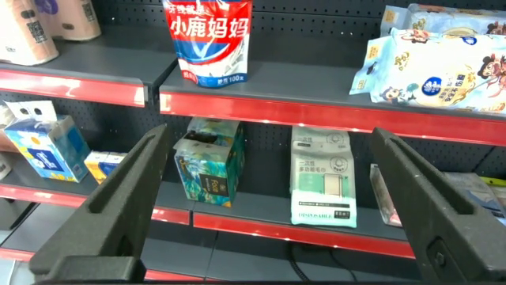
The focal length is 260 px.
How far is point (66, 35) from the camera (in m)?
0.568
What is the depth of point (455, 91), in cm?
38.7
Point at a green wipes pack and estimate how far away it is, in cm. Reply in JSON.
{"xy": [322, 179], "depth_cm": 69.3}
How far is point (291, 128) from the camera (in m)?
0.825
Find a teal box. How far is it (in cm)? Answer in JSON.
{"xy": [51, 145], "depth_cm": 66.0}
